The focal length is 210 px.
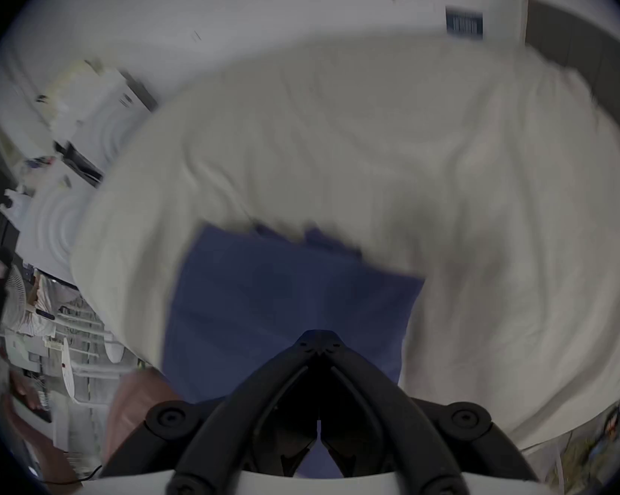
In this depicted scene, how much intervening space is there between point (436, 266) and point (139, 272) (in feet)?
1.341

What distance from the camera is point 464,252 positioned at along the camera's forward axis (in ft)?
0.503

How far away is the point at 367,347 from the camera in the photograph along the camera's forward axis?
5.95 inches

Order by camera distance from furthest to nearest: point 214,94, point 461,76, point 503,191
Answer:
point 214,94 > point 461,76 > point 503,191

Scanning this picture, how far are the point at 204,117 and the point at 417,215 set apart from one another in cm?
50.6

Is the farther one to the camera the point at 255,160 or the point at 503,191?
the point at 255,160

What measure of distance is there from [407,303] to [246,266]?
152 millimetres

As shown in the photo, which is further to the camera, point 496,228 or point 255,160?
point 255,160

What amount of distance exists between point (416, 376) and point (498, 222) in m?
0.159

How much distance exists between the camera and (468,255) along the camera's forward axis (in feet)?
0.496

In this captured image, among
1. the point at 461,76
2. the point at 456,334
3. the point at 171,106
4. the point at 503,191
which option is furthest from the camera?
the point at 171,106

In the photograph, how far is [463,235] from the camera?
0.519 ft

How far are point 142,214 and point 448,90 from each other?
0.586m

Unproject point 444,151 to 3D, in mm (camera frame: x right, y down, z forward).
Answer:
(151, -108, 191)

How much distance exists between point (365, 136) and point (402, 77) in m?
0.182

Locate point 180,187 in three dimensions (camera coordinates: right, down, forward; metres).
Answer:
(-0.225, -0.100, 0.314)

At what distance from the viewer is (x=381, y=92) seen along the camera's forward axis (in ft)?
0.847

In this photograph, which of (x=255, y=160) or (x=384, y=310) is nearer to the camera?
(x=384, y=310)

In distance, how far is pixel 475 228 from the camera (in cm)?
15.6

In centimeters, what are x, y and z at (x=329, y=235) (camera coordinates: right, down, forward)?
(1.8, -1.1, 20.0)

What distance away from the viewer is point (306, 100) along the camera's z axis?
30.0 centimetres

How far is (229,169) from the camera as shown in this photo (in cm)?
28.5

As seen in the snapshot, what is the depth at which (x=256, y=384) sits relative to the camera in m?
0.062
